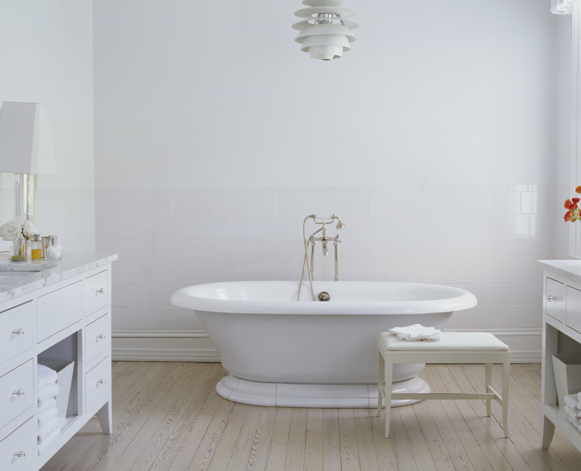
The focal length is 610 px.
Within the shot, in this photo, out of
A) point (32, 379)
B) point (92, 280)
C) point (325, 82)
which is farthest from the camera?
point (325, 82)

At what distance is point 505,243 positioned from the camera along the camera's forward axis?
445 centimetres

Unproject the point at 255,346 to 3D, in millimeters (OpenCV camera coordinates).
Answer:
(-201, 634, 3504)

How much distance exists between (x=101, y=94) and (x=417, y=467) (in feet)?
11.1

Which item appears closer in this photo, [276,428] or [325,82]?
[276,428]

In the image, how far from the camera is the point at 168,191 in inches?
179

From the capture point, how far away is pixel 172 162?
454cm

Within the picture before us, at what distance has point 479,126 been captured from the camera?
441 cm

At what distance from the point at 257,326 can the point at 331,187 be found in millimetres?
1420

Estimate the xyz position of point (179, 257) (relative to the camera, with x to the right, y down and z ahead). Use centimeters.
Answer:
(-82, 16, 456)

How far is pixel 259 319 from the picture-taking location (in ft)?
11.3

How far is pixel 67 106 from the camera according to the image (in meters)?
4.14

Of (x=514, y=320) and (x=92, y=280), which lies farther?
(x=514, y=320)

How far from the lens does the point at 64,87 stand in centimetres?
410

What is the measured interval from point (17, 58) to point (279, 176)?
1844mm

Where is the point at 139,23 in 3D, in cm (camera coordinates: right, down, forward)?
(-109, -153, 452)

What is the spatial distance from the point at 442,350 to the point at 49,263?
6.10ft

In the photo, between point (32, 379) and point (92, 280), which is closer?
point (32, 379)

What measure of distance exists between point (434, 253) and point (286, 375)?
1560 millimetres

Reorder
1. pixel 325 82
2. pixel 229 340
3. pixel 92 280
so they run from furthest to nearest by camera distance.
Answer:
pixel 325 82
pixel 229 340
pixel 92 280

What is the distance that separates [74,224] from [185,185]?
0.82m

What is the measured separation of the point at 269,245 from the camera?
4509 millimetres

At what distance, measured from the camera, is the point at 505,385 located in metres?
2.99
